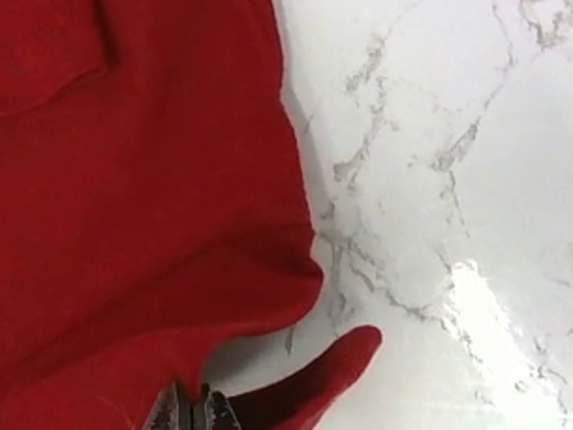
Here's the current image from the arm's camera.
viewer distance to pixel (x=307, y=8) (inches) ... 9
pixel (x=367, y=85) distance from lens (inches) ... 8
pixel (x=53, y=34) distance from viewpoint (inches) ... 9
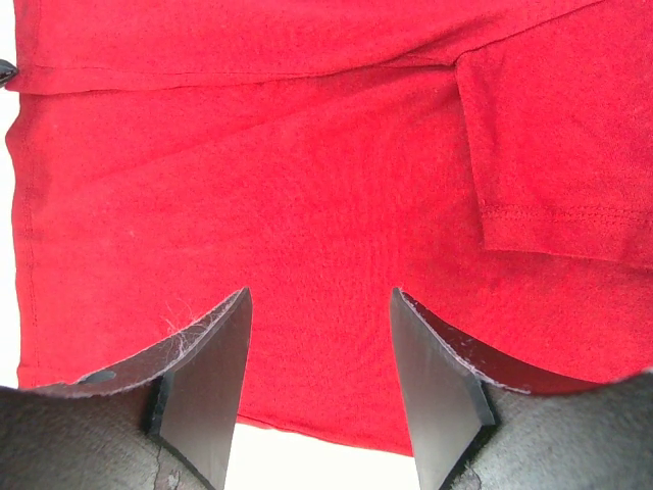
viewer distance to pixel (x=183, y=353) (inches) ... 3
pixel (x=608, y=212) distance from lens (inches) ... 7
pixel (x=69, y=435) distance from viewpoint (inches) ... 2
